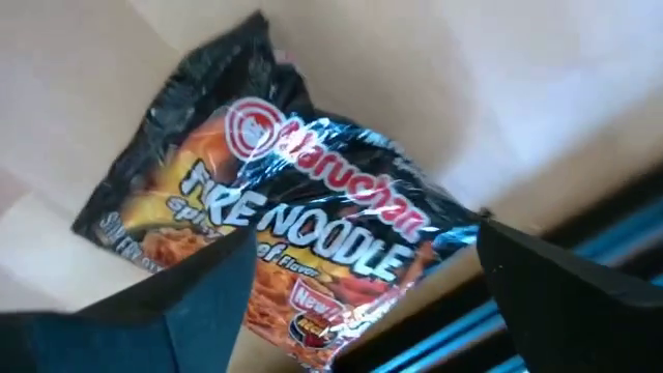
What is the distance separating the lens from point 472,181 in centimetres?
16.5

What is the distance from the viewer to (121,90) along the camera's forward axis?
131 mm

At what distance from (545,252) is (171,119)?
0.440ft

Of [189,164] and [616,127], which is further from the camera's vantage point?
[616,127]

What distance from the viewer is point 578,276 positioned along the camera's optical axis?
0.068 m

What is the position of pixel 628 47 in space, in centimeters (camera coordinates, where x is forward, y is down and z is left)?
(15.0, -6.4, -13.4)

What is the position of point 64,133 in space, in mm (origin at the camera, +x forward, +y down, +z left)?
(134, -22, 107)

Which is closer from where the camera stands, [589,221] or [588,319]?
[588,319]

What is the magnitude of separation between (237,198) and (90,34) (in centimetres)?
8.0

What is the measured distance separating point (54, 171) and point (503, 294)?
17.4cm

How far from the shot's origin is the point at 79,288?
0.161 meters

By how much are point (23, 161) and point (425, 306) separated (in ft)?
0.670

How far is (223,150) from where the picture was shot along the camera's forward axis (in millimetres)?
132

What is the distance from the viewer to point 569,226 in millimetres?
181

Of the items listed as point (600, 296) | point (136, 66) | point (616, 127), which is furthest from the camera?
point (616, 127)

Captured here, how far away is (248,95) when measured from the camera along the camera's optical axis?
0.416 ft

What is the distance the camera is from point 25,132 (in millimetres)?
132
